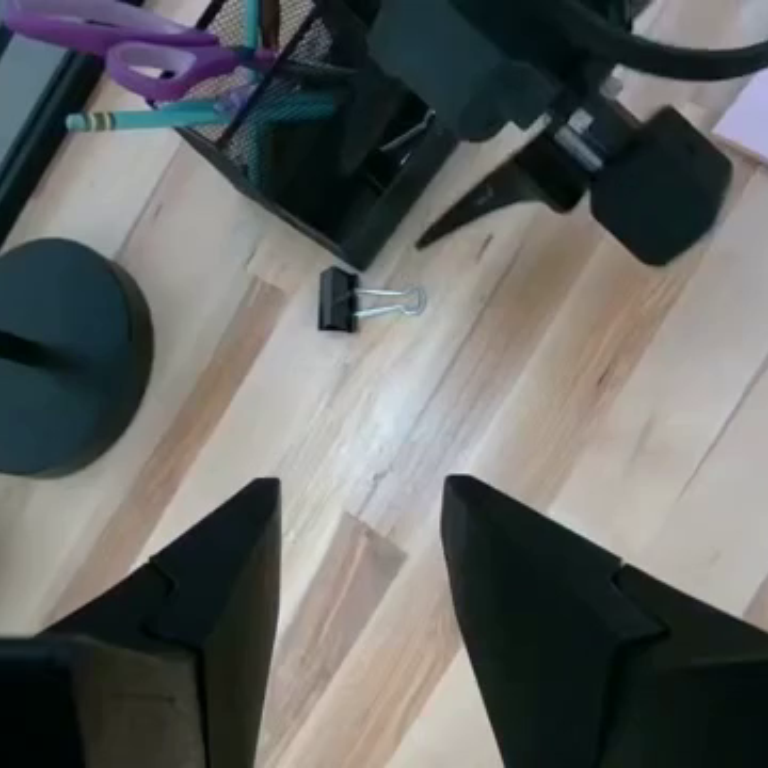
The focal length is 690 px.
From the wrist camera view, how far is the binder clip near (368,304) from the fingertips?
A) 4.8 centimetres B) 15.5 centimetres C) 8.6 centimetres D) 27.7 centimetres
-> D
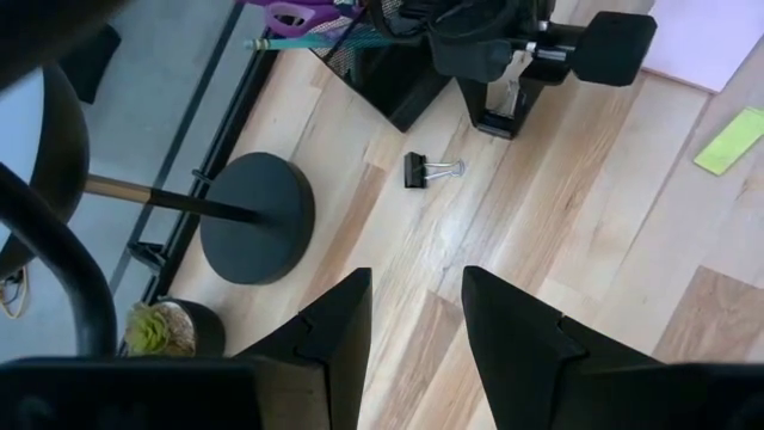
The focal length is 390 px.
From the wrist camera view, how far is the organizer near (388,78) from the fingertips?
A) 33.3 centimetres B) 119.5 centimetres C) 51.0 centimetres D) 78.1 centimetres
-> A
